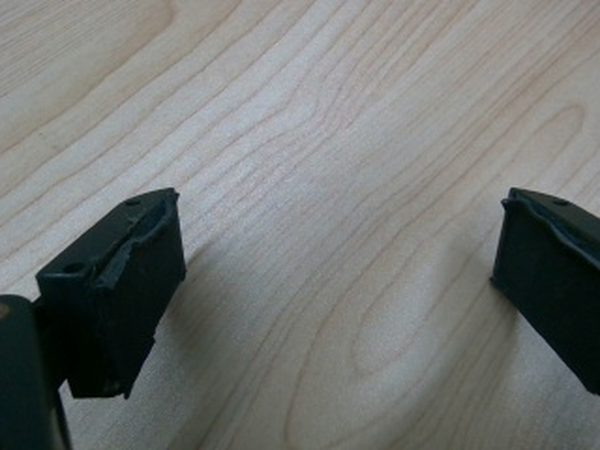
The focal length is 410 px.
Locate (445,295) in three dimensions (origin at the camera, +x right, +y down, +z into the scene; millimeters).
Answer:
(36, 17, 99)

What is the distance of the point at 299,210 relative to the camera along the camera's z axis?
10.9 cm

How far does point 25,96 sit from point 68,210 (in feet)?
0.148

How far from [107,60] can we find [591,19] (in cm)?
16.4

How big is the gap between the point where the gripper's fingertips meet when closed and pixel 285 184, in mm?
21

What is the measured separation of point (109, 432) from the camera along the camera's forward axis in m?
0.089

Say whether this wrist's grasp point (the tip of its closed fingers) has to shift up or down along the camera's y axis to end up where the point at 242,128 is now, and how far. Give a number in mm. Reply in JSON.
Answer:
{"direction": "up", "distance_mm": 30}

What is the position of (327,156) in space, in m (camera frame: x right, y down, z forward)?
(0.008, -0.020, 0.116)

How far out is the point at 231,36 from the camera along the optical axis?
5.33 inches

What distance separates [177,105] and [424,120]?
7.5 centimetres

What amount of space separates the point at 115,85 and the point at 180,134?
29mm

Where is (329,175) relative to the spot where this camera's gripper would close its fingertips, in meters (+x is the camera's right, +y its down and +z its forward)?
(-0.005, -0.016, 0.002)

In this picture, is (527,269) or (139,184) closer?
(527,269)

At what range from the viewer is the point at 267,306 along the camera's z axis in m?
0.099

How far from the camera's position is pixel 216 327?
0.098 meters

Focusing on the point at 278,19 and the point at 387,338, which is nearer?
the point at 387,338

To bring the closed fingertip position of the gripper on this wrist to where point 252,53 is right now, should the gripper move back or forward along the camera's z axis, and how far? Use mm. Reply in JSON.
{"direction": "forward", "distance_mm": 21}

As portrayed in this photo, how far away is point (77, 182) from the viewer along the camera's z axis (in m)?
0.114

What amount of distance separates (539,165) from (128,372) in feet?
0.376

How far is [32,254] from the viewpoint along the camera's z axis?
0.106m

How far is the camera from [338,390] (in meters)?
0.091

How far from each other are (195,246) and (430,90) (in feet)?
0.277

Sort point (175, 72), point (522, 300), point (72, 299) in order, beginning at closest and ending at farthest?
1. point (72, 299)
2. point (522, 300)
3. point (175, 72)

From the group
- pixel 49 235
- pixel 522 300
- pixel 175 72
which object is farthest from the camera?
pixel 175 72

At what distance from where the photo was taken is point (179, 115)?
0.403 feet

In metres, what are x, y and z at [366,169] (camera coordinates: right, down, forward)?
(0.019, -0.016, 0.114)

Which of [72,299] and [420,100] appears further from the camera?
[420,100]
